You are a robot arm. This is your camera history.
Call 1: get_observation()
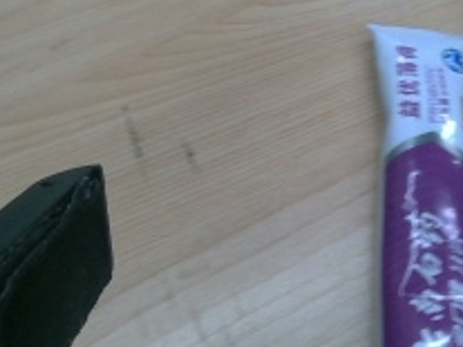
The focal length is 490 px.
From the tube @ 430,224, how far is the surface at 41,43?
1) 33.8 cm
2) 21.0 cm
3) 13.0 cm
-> 2)
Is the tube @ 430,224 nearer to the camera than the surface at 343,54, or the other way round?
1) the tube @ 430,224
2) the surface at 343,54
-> 1)
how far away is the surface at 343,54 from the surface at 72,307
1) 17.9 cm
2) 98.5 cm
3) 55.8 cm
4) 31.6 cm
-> 1)
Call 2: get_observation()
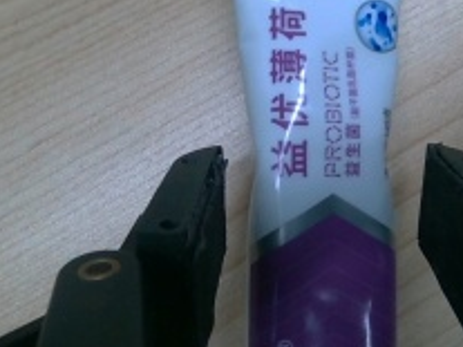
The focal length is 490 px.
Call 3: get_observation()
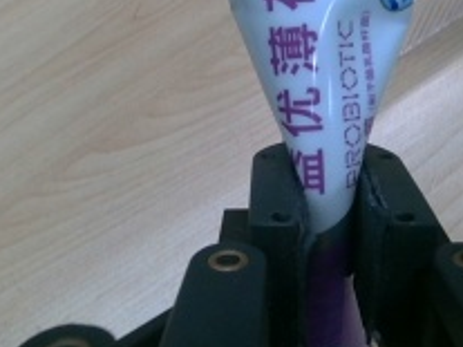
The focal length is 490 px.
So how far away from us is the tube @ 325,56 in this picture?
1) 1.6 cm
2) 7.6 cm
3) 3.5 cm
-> 2)
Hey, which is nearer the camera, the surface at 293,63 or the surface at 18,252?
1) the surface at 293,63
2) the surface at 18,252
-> 1)
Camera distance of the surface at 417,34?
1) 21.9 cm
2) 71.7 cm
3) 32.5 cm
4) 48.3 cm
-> 1)
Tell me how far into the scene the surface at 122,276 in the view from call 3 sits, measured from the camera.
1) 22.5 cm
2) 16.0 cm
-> 1)
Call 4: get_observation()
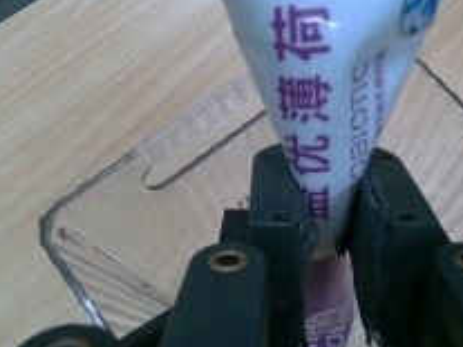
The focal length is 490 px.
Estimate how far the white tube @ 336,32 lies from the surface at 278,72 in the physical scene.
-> 1.1 cm
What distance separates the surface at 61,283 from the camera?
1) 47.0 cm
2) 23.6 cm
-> 2)
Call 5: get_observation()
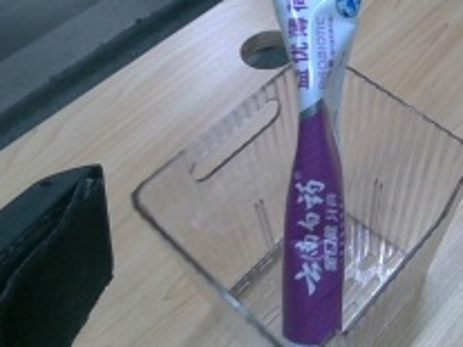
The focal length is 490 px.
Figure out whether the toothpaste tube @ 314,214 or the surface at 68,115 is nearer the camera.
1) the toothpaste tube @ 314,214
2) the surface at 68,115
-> 1)
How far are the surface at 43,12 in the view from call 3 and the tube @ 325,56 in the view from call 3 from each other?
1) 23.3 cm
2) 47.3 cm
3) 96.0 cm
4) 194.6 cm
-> 1)
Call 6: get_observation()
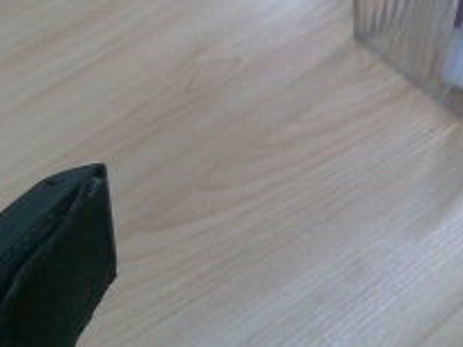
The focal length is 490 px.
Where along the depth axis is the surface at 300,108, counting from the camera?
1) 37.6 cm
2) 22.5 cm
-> 2)
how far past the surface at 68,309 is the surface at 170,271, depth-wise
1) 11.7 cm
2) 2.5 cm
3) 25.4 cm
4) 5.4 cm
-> 1)
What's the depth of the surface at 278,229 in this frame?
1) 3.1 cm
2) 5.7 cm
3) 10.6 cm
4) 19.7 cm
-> 4)
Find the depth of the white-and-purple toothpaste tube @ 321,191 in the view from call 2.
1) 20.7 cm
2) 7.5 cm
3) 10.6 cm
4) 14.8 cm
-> 3)
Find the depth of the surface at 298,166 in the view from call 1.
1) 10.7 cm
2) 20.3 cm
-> 2)
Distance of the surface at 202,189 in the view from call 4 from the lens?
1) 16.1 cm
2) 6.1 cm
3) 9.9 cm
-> 1)
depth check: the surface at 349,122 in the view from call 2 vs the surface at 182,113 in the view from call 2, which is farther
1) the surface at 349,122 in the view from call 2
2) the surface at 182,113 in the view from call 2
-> 2)
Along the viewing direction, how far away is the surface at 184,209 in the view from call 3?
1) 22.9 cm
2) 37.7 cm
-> 1)
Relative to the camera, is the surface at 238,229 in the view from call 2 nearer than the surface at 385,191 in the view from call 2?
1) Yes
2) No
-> 2)
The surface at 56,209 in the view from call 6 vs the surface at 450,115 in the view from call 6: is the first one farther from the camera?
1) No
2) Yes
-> 1)
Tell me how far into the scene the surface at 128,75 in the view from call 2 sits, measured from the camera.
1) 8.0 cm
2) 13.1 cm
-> 2)
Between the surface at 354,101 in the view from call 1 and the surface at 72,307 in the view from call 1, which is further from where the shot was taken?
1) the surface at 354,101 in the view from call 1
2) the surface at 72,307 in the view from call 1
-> 1)
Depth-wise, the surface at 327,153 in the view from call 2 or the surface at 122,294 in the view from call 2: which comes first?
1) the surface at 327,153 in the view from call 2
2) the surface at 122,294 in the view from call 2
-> 2)
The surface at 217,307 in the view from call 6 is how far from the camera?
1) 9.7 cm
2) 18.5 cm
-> 2)
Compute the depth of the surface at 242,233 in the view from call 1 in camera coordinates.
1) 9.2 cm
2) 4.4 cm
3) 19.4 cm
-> 3)
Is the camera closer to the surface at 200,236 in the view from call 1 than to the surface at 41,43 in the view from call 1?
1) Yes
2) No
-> 1)
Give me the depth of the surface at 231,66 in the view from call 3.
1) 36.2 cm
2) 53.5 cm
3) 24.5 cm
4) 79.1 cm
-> 3)
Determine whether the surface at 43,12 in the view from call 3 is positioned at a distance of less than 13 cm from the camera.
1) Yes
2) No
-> 2)
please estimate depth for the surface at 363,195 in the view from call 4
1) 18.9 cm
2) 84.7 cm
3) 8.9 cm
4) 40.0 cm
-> 3)
